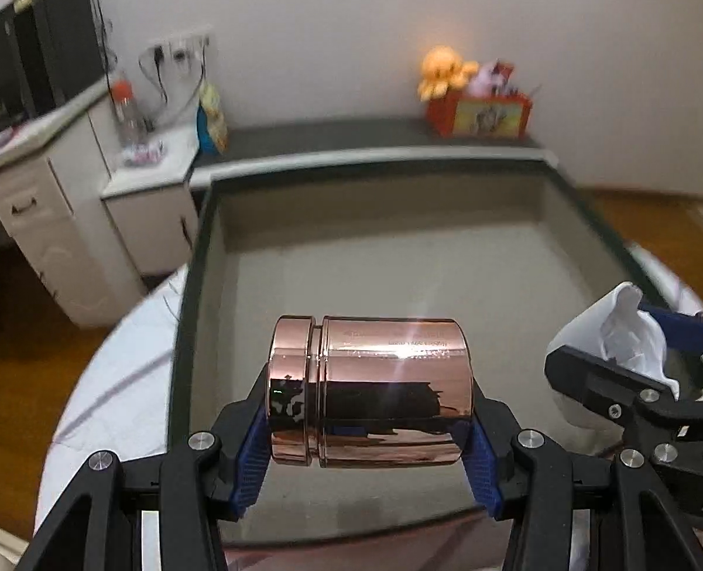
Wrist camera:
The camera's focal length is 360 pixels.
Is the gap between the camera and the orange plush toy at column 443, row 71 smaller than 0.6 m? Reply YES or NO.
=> NO.
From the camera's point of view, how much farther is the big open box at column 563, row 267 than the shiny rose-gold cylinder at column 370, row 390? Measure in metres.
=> About 0.16 m.
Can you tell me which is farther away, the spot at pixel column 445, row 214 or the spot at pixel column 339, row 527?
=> The spot at pixel column 445, row 214.
